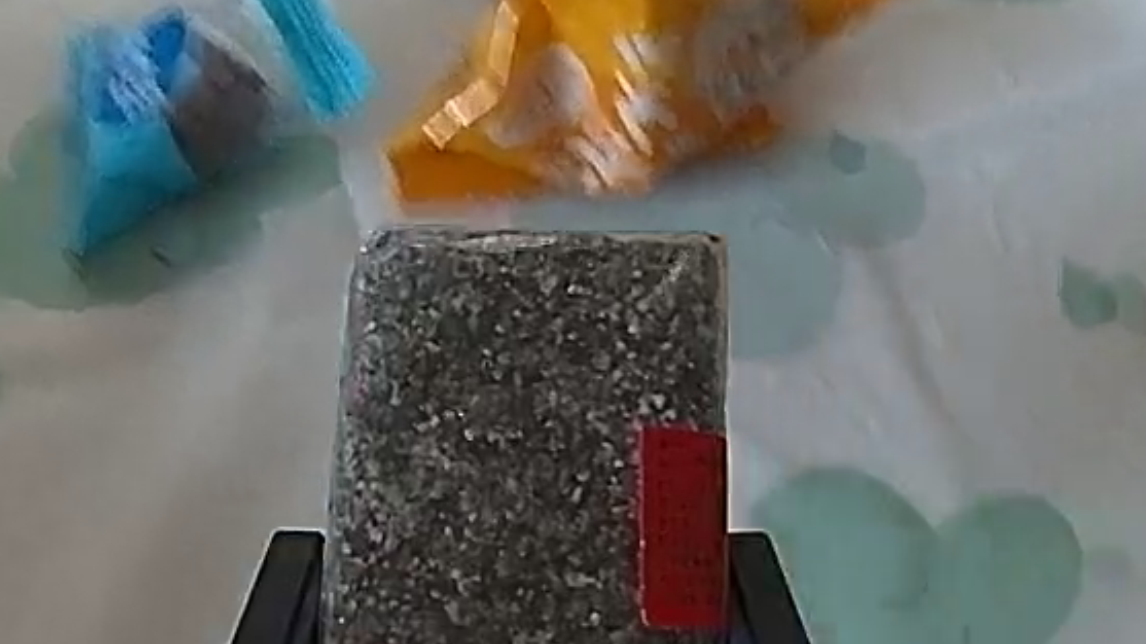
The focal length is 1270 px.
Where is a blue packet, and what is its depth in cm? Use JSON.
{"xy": [173, 97], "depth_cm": 18.8}
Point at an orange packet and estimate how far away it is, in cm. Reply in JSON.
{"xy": [640, 42], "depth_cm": 18.0}
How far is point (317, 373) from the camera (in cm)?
19.0
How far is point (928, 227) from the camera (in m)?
0.210
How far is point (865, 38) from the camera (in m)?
0.233
